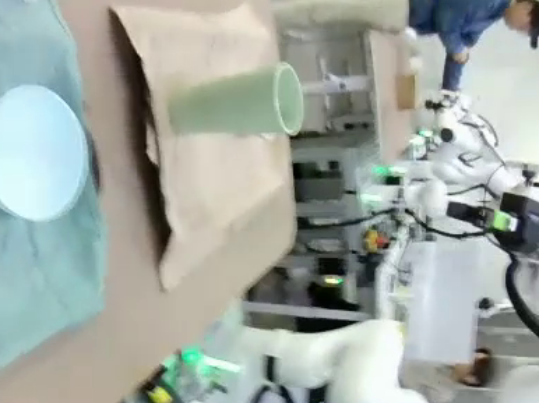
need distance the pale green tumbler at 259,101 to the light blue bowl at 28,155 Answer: 11.4 inches
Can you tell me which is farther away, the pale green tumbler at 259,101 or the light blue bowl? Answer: The pale green tumbler
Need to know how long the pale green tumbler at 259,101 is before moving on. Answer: 6.8 inches
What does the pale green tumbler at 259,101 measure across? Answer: 2.9 inches
